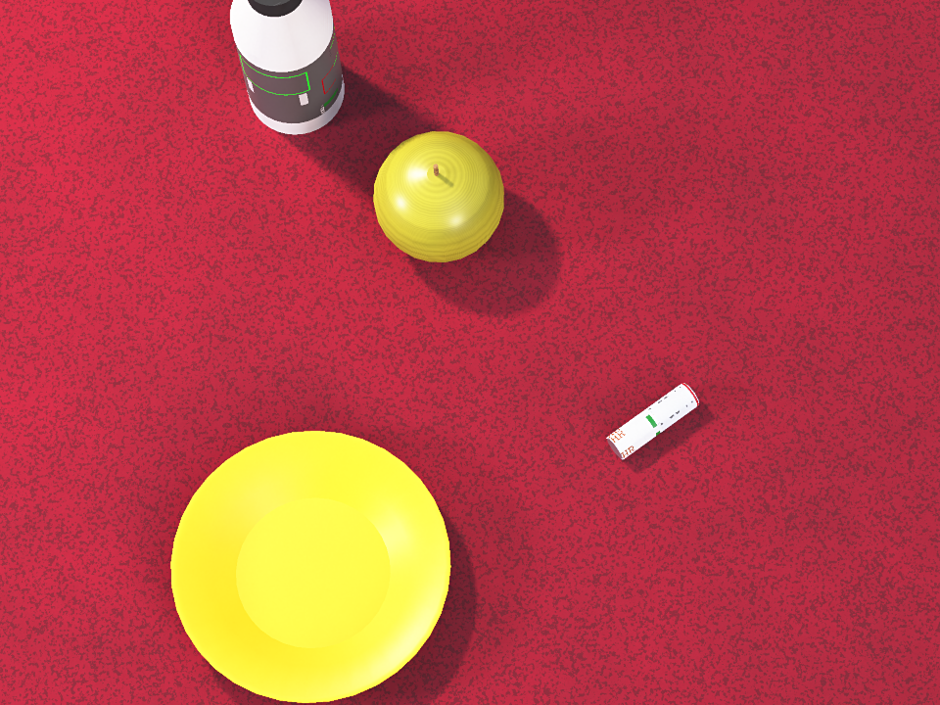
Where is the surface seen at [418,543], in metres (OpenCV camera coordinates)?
(-0.026, 0.097, 1.433)

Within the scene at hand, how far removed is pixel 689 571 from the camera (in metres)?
1.44

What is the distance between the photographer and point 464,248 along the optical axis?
1.46m

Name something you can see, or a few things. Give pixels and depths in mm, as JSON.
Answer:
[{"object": "battery", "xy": [653, 420], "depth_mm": 1450}]

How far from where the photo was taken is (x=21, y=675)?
1.43 meters

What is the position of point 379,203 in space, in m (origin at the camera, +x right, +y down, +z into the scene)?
(-0.047, -0.077, 1.460)

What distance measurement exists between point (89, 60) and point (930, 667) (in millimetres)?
557

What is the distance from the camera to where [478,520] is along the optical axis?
4.757 feet

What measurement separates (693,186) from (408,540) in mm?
248

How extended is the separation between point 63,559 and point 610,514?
28.3 centimetres

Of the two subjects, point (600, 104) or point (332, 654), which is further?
point (600, 104)

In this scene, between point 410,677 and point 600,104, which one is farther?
point 600,104

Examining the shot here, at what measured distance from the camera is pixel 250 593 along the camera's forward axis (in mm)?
1437

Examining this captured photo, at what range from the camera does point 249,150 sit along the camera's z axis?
1.52m

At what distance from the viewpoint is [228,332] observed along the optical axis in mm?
1487

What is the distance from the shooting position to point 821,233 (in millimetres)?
1495

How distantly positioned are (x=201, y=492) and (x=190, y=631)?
2.86 inches
